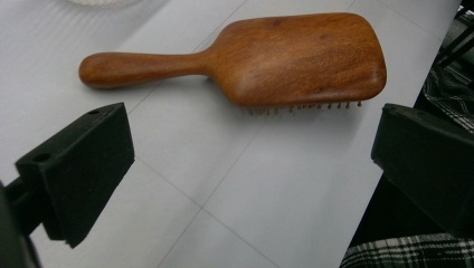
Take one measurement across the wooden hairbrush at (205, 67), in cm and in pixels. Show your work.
Real size ~ 23.4 cm
Endpoints: (79, 76), (383, 55)
Apparent size = sqrt((383 - 79)**2 + (76 - 55)**2) = 305 px
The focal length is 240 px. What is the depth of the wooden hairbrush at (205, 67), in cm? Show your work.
Distance from the camera = focal length * real size / apparent size = 240 * 23.4 / 305 = 18.4 cm
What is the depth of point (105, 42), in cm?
21.5
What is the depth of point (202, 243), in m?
0.172
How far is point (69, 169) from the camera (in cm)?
6.1
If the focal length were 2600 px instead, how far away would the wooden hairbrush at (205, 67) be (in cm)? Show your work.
Distance from the camera = focal length * real size / apparent size = 2600 * 23.4 / 305 = 199.5 cm
